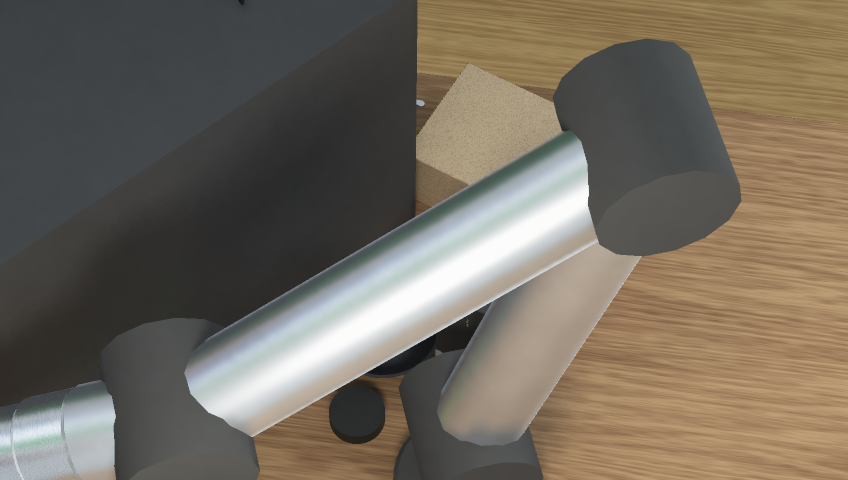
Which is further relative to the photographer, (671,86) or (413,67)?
(413,67)

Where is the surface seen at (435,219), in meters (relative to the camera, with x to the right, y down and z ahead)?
(0.008, -0.014, 1.222)

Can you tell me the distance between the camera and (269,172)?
1517 millimetres

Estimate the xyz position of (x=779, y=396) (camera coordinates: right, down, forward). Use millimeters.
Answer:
(326, 143, 1684)

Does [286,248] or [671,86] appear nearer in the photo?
[671,86]

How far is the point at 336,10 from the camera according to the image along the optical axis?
1.463m

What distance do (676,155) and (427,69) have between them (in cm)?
160.6

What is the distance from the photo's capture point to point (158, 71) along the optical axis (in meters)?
1.430

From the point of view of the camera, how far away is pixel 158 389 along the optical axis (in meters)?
1.258

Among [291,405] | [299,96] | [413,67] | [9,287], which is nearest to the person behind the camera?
[291,405]

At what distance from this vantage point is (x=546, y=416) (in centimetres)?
167.1

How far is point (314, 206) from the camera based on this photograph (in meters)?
1.613

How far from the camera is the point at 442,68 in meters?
2.738

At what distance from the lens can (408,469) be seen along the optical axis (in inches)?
63.14

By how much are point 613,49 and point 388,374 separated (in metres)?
0.556

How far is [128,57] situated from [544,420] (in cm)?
51.4

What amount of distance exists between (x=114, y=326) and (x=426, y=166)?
36.4cm

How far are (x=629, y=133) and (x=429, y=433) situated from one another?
416mm

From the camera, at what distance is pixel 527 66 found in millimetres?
2741

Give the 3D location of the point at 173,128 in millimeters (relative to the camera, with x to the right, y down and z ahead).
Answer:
(-191, -85, 1402)

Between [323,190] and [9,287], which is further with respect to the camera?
[323,190]

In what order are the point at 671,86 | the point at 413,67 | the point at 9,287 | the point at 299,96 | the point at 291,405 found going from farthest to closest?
the point at 413,67, the point at 299,96, the point at 9,287, the point at 291,405, the point at 671,86

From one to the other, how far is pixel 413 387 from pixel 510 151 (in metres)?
0.314
